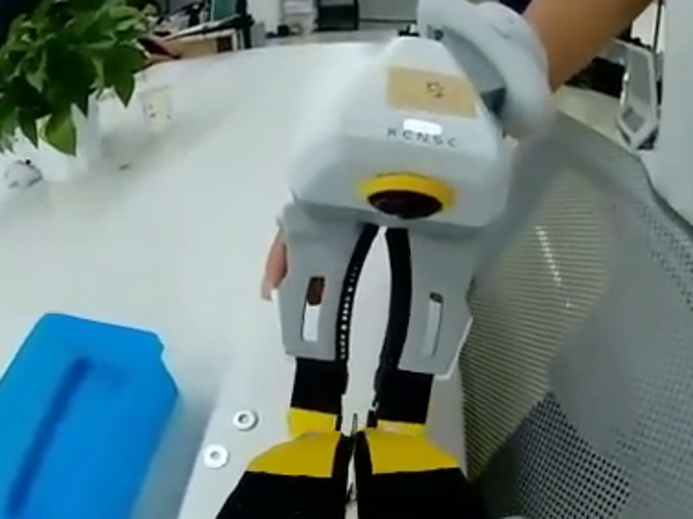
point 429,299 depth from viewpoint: 15.4 centimeters
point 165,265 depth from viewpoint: 35.4 centimeters
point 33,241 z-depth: 40.1 centimeters
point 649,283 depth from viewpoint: 17.4 centimeters
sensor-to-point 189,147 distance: 59.0 centimeters
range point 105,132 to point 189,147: 33.3 centimeters
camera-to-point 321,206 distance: 14.5 centimeters
